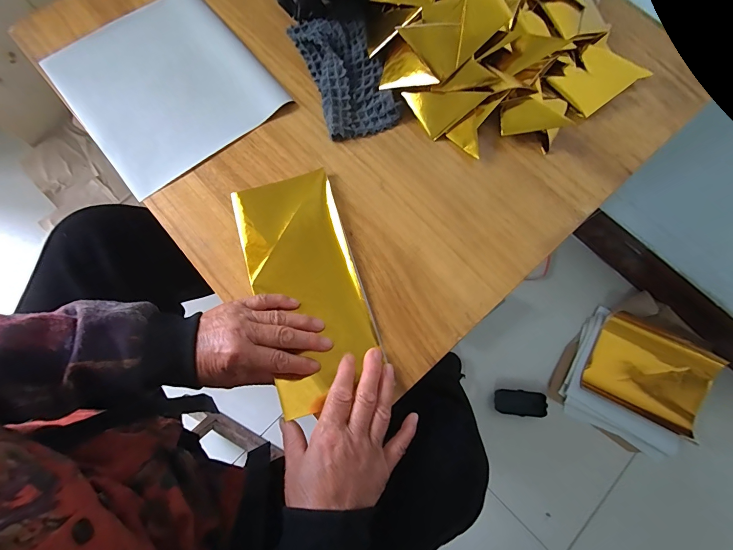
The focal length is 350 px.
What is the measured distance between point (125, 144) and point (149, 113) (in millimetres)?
50

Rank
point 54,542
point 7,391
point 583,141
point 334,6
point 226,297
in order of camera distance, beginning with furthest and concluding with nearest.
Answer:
point 334,6, point 583,141, point 226,297, point 7,391, point 54,542

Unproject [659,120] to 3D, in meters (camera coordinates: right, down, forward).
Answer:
(0.360, -0.190, 0.433)

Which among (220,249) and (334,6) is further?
(334,6)

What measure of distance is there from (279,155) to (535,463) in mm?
787

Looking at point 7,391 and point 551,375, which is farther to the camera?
point 551,375

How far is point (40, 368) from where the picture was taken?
268 millimetres

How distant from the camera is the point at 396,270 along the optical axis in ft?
1.224

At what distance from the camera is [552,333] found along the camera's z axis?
819 millimetres

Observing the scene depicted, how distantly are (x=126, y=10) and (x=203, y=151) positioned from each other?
0.253 m

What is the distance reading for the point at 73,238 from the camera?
1.555 feet

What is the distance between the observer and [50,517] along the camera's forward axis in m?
0.186

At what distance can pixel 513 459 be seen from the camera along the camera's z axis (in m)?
0.761

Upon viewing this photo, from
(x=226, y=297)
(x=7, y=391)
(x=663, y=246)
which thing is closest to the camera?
(x=7, y=391)

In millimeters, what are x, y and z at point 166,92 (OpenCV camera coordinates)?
(-247, -225, 432)

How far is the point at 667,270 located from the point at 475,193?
66.1cm

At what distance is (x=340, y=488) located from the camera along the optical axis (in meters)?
0.273

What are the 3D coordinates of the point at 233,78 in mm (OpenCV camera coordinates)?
(-167, -245, 437)

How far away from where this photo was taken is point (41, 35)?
17.82 inches

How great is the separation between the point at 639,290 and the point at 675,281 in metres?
0.070

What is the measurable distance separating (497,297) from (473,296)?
0.026 meters

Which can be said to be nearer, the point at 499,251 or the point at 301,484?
the point at 301,484

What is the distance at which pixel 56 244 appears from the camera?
45.6 cm
